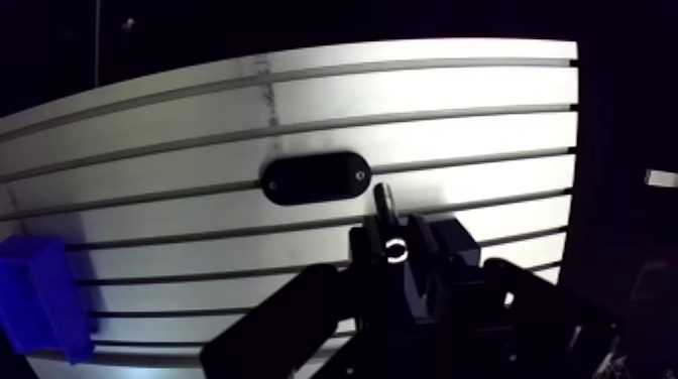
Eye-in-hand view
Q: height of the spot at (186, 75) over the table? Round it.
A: It's 0 centimetres up.
